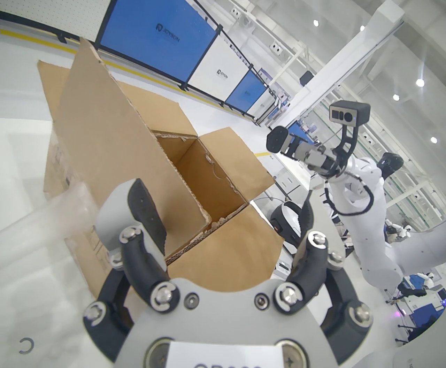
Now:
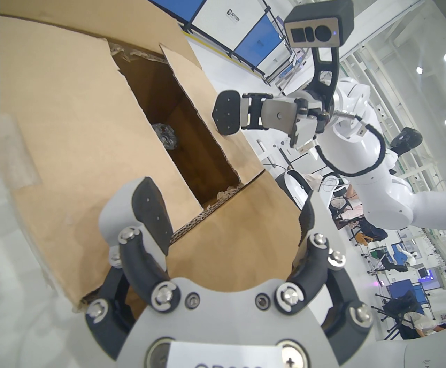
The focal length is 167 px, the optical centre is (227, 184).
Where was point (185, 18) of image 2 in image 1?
[182, 79]
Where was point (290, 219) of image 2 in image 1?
[269, 241]
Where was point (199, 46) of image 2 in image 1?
[195, 101]
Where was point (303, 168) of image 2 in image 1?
[298, 199]
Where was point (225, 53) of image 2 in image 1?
[217, 104]
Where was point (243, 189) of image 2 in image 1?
[228, 219]
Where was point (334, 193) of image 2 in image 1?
[332, 220]
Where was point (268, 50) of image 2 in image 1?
[255, 98]
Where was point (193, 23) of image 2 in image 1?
[188, 82]
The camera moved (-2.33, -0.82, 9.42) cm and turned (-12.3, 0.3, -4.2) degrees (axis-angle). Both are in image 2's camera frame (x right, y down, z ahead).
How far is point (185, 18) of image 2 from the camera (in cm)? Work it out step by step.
Same point in image 1: (182, 79)
Lens distortion: too large to triangulate
Depth ~ 226.0 cm
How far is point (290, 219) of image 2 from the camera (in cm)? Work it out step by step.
Same point in image 1: (269, 241)
Lens distortion: small
Without the rotation = (269, 241) rotated by (12.3, -0.3, 4.2) degrees = (263, 206)
Disparity in x = 263 - 290 = -27 px
Pixels from centre = 263 - 227 = 36 px
Depth = (focal length * move right - pixels from centre * move ahead) / disparity = (167 * (-2.33) - 36 * 9.42) / (-27) = (-389.11 - 339.12) / (-27) = -728.23 / (-27) = 27.0 cm
